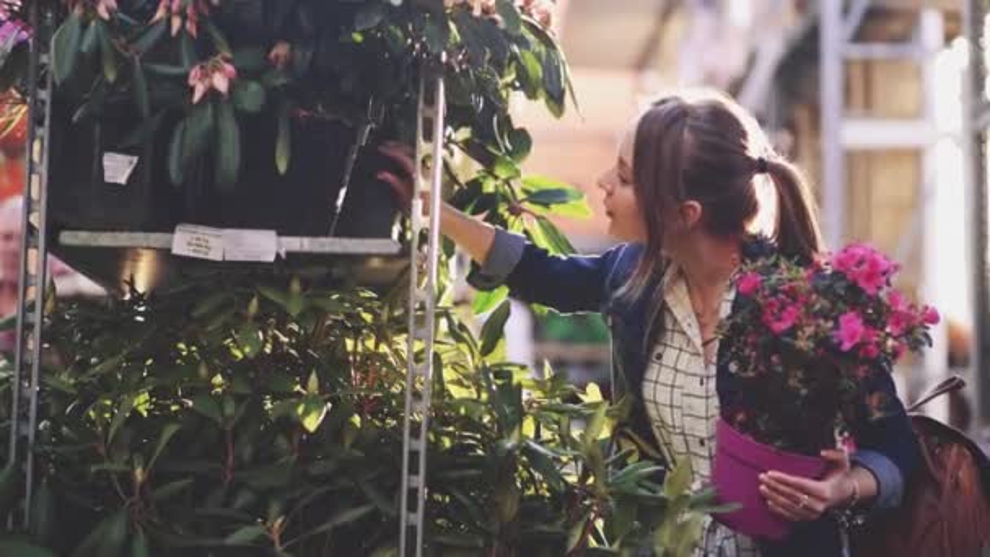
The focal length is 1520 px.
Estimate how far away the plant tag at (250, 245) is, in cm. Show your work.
Edges: (223, 244), (277, 246)
True span ≈ 7.5 cm
Span in the image = √((277 - 223)² + (246 - 244)²) = 54 px
Distance = focal length · true span / span in the image = 1520 · 7.5 / 54 = 211.1 cm
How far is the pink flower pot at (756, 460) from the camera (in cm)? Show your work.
Edges: (715, 430), (826, 472)
True span ≈ 16.9 cm
Span in the image = √((826 - 715)² + (472 - 430)²) = 119 px
Distance = focal length · true span / span in the image = 1520 · 16.9 / 119 = 215.9 cm
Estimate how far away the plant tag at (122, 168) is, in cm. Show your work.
Edges: (101, 163), (137, 163)
True span ≈ 5.0 cm
Span in the image = 137 - 101 = 36 px
Distance = focal length · true span / span in the image = 1520 · 5.0 / 36 = 211.1 cm
